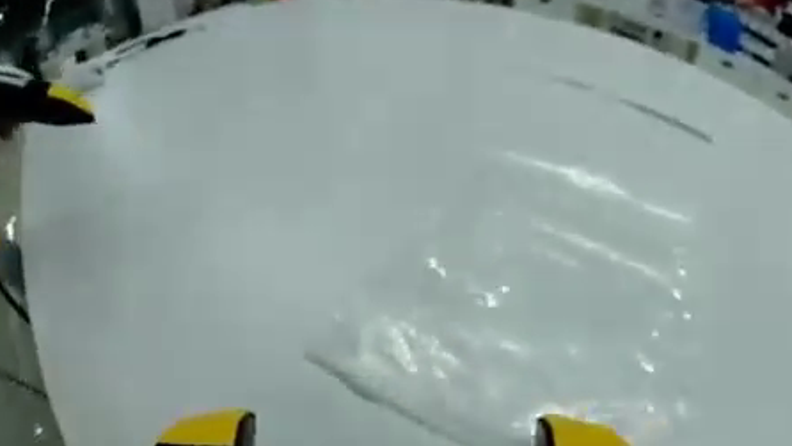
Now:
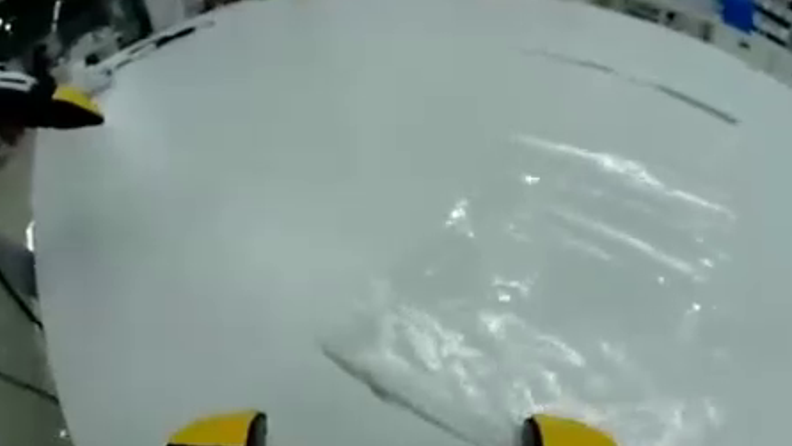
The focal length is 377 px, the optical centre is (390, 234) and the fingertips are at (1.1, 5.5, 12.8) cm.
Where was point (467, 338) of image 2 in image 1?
[444, 343]
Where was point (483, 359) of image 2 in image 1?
[461, 363]
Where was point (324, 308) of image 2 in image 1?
[308, 313]
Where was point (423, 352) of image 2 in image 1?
[402, 356]
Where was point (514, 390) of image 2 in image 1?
[493, 392]
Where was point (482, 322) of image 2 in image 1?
[459, 328]
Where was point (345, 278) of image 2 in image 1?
[329, 284]
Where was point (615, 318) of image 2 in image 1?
[589, 324]
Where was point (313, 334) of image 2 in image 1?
[297, 338]
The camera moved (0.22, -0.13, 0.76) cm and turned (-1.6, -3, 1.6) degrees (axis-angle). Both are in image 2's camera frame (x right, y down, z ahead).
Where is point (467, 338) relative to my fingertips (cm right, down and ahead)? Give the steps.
Same point in image 1: (444, 343)
Lens distortion: small
With the camera's turn undone = (444, 343) rotated by (1.6, 3, -1.6) degrees = (467, 331)
Disparity in y = 331 − 338 = -7 px, too small to triangulate
Estimated depth ≈ 15.1 cm
Right of the camera ≈ 3.2 cm
Down from the camera ≈ 4.3 cm
From the fingertips = (right, down, depth) − fingertips = (3.2, 4.3, 15.1) − (1.1, 5.5, 12.8) = (2.1, -1.2, 2.3) cm
If I closed now, would that point be between the fingertips? no
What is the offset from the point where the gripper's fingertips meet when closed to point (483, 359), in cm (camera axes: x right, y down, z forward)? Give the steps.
Same point in image 1: (461, 363)
Lens distortion: small
With the camera's turn undone = (461, 363) rotated by (1.6, 3, -1.6) degrees = (484, 350)
Disparity in y = 350 − 359 = -9 px, too small to triangulate
Estimated depth ≈ 14.3 cm
Right of the camera ≈ 3.8 cm
Down from the camera ≈ 5.1 cm
From the fingertips = (right, down, depth) − fingertips = (3.8, 5.1, 14.3) − (1.1, 5.5, 12.8) = (2.7, -0.4, 1.5) cm
If I closed now, would that point be between the fingertips? no
